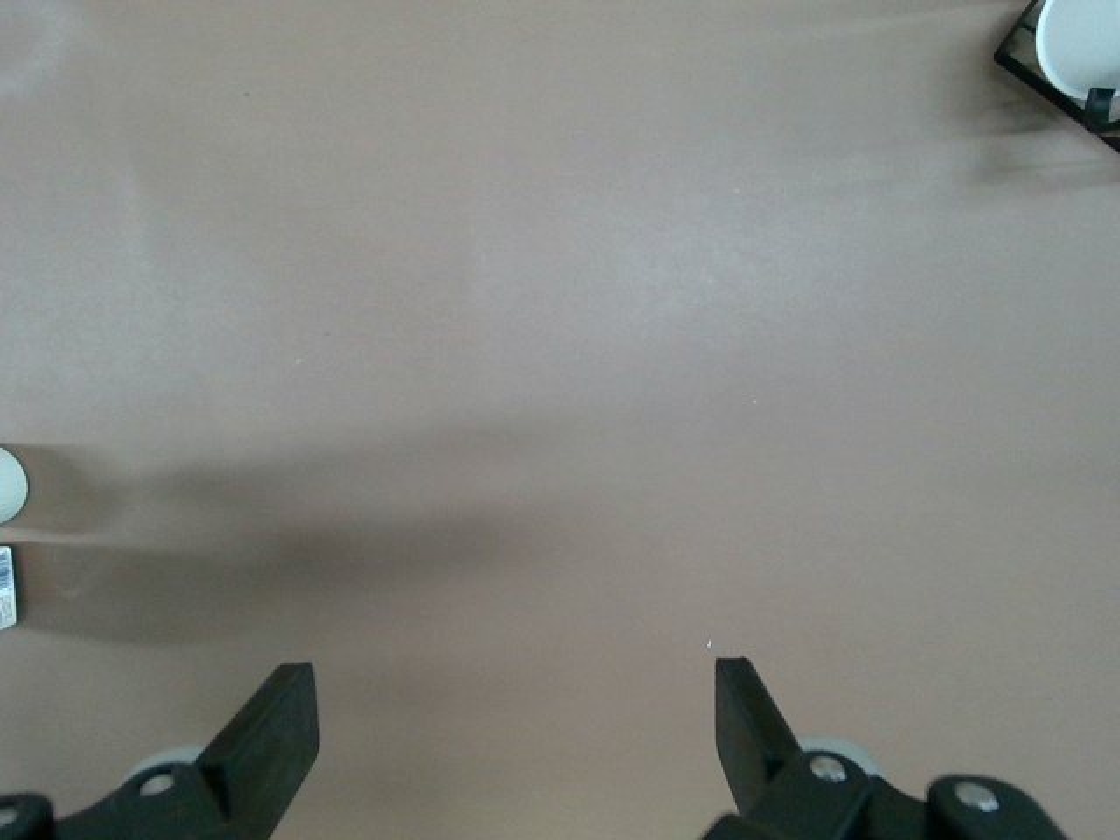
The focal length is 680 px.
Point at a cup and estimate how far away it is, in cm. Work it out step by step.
Pixel: (13, 480)
Endpoints: (13, 517), (14, 457)
Span in pixels = √((14 - 13)² + (517 - 457)²) = 60 px
True span ≈ 5.6 cm
Distance from the camera = focal length × true span / span in pixels = 680 × 5.6 / 60 = 63.5 cm
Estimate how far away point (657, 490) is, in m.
0.605
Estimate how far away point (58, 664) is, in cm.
64.6
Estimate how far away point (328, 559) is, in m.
0.624
